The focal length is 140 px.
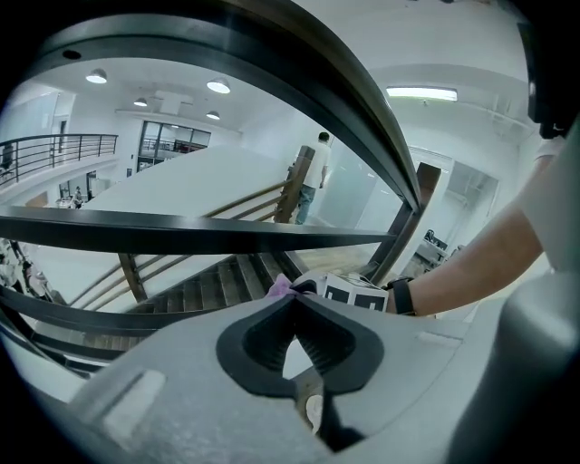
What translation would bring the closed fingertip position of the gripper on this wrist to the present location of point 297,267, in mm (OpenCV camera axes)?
(53, 359, 1284)

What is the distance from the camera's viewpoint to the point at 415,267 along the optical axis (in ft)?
8.952

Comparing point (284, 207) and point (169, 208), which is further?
point (284, 207)

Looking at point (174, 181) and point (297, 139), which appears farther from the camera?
point (297, 139)

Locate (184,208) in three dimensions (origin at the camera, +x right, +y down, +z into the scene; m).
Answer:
(-1.162, -0.211, 1.255)

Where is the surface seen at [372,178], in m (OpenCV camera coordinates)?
(1.718, -1.080, 2.598)

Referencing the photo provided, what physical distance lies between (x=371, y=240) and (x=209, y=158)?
1.538 m

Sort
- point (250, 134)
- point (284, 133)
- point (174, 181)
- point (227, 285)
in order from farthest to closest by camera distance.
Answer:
1. point (250, 134)
2. point (284, 133)
3. point (227, 285)
4. point (174, 181)

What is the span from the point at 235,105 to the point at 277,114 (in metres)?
3.172

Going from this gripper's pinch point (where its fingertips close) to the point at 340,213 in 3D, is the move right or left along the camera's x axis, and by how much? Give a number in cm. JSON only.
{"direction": "right", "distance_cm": 117.9}

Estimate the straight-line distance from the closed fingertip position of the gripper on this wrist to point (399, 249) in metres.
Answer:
0.928

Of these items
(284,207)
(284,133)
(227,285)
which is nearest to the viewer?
(227,285)

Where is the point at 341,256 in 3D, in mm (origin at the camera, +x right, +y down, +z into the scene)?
(746, 433, 1979)

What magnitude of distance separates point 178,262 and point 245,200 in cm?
117.5

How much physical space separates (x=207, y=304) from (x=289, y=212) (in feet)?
4.897

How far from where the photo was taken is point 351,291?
15.7 cm

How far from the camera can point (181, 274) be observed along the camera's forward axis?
4.941 ft

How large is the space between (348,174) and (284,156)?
163.2 cm

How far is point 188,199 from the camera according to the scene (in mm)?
1239

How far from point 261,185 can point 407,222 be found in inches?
58.33

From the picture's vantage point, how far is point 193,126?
4411 mm

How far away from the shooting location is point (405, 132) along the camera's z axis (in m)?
1.905

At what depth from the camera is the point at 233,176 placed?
1.388 meters

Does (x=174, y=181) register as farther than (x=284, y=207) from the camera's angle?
No

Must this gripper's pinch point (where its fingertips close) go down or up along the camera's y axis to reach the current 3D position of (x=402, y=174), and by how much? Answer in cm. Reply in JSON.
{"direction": "up", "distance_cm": 19.5}

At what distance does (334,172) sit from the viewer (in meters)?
3.393

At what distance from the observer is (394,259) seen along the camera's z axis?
2.515 ft
